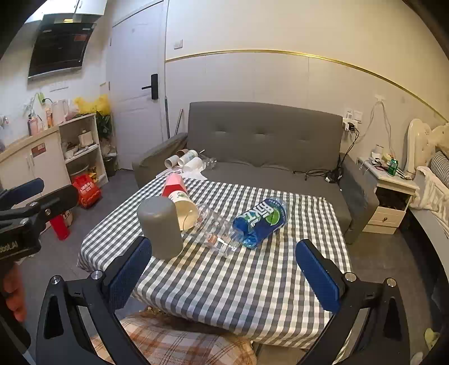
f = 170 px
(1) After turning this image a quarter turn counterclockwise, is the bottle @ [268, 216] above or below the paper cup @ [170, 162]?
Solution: Above.
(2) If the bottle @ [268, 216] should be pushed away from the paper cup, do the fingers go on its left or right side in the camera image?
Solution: Left.
